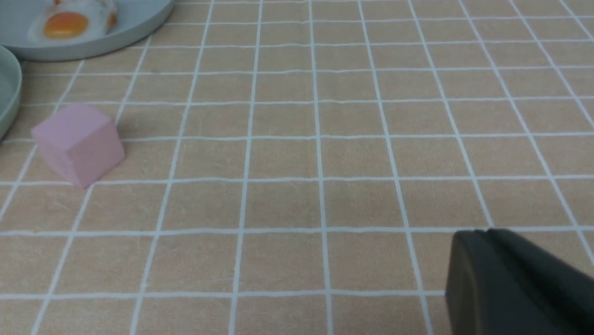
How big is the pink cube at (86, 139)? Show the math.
Actual size ≈ 5.0 cm
Edges: (48, 165), (113, 121)
Size in the image = √((113 - 48)² + (165 - 121)²) = 78 px
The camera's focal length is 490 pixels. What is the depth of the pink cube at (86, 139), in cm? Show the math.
Depth = focal length · actual size / size in the image = 490 · 5.0 / 78 = 31.4 cm
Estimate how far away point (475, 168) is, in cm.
31.2
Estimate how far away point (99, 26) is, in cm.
42.6
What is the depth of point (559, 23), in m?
0.435
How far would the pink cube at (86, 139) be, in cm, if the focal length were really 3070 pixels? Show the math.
Depth = focal length · actual size / size in the image = 3070 · 5.0 / 78 = 196.8 cm
